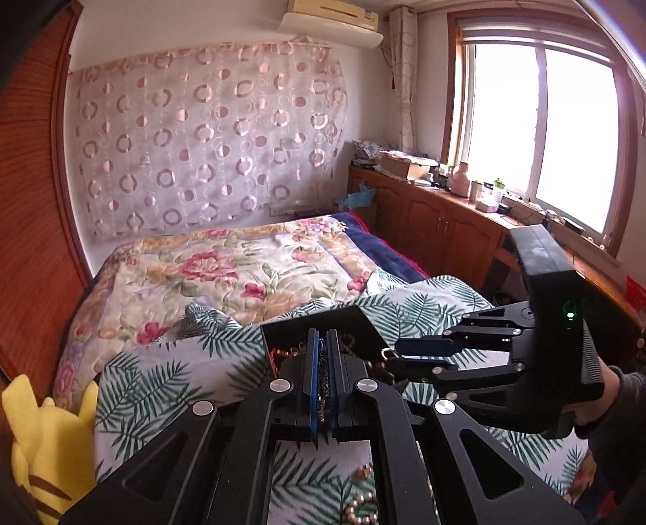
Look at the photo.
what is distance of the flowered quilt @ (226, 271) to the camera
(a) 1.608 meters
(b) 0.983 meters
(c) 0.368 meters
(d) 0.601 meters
b
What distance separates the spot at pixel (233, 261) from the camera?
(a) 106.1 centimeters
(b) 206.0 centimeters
a
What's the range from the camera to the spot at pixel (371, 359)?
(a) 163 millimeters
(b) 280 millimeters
b
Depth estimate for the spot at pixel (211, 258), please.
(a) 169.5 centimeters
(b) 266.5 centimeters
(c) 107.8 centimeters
c
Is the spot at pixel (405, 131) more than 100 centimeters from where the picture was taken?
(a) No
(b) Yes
b
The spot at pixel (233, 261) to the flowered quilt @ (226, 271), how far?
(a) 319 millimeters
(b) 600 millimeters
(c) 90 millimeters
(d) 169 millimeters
c
